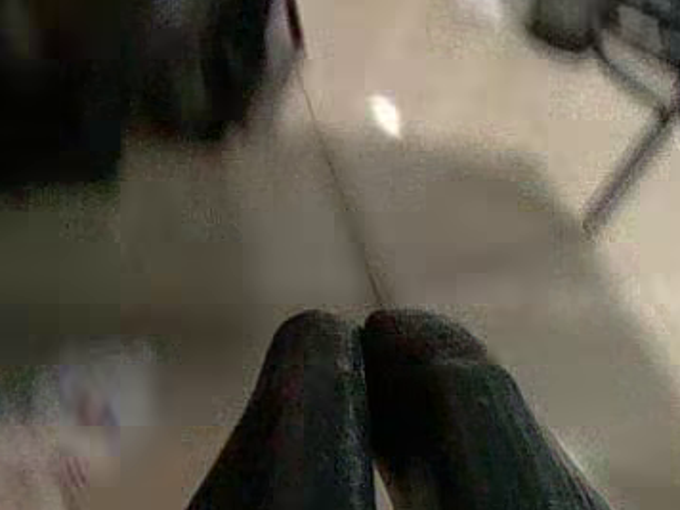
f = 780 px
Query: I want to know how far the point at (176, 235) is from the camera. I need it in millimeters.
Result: ~935 millimetres.
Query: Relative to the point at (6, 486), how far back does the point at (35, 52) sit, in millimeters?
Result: ~218 millimetres.
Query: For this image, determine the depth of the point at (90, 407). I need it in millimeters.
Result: ~764 millimetres.
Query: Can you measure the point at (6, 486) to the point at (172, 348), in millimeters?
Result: ~231 millimetres.
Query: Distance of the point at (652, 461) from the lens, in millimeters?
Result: ~923 millimetres.
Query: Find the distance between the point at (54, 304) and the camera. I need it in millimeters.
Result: ~835 millimetres.
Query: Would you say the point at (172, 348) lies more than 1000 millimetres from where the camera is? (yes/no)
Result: No.
